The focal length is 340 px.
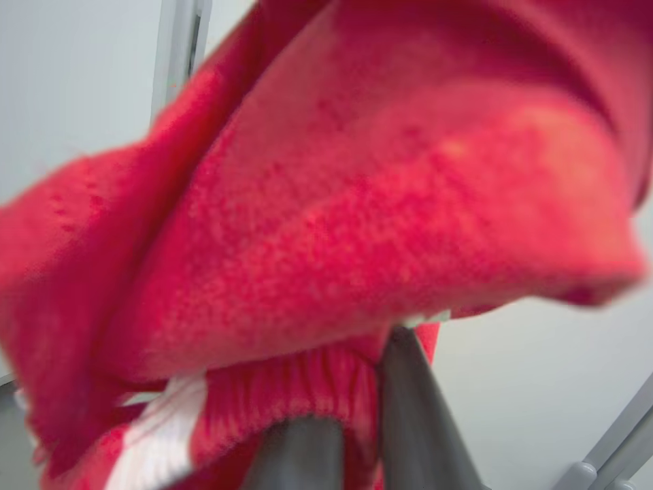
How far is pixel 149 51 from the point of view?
0.58 meters

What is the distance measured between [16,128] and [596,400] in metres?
0.97

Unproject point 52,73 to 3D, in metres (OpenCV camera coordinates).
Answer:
(-0.388, -0.244, 0.478)

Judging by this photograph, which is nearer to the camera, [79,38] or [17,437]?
[79,38]

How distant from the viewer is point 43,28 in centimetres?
44.9

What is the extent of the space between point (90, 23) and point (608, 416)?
39.75 inches

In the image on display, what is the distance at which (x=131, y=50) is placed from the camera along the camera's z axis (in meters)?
0.55

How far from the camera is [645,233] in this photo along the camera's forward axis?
1.423 feet

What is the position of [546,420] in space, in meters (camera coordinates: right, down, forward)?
(0.383, 0.308, 0.547)

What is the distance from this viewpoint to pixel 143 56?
0.57 m

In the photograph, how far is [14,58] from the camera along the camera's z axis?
438mm

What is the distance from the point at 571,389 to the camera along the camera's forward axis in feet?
1.71

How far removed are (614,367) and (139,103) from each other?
35.82 inches

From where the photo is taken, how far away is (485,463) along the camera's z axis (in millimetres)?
611

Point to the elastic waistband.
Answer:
[296, 381]

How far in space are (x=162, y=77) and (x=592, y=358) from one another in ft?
2.90

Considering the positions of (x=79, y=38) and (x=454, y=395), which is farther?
(x=454, y=395)

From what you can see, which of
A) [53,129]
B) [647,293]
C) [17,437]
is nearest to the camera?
[647,293]
